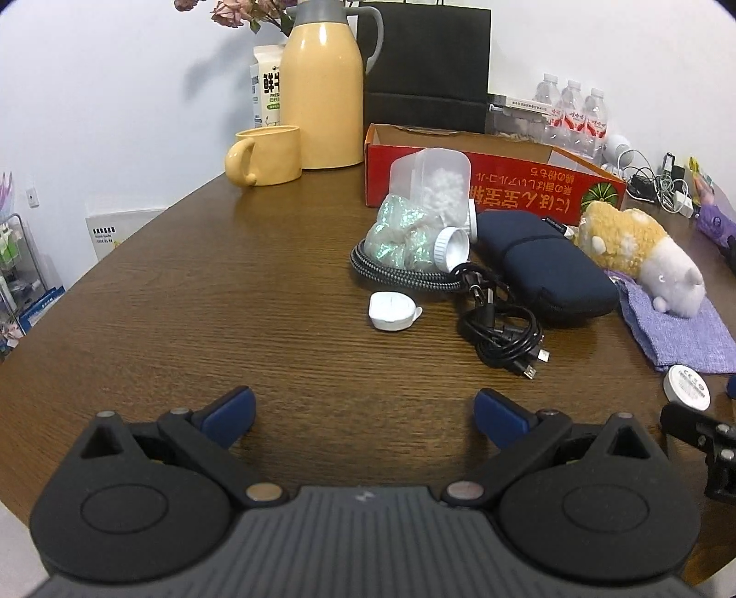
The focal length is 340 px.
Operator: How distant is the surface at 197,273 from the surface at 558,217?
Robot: 391 millimeters.
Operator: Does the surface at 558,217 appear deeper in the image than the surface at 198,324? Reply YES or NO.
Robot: YES.
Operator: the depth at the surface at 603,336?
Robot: 197 millimeters.
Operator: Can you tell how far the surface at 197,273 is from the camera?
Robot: 255 millimeters.
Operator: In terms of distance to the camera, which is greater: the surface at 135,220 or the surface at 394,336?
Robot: The surface at 135,220.
